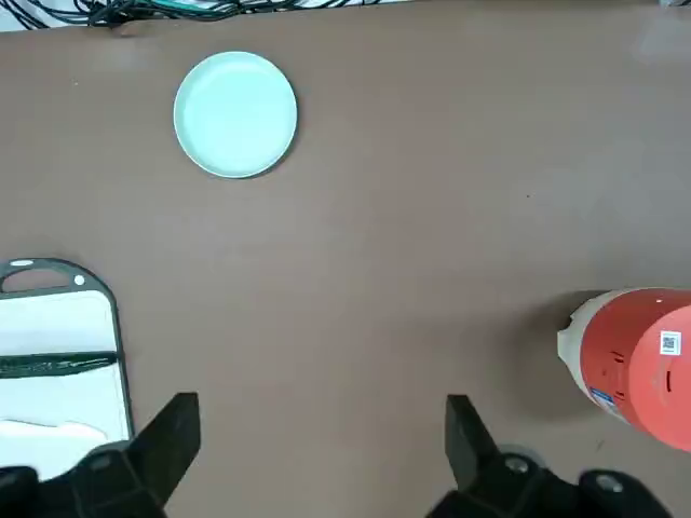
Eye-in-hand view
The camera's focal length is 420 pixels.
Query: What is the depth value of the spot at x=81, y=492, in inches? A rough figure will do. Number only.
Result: 3
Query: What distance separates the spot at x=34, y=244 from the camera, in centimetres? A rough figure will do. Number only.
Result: 66
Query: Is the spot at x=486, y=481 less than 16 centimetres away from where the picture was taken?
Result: yep
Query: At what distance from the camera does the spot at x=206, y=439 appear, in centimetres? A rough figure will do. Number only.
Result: 66
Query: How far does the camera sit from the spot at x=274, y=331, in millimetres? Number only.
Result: 647
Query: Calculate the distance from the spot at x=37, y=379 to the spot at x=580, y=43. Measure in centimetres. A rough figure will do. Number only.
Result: 98
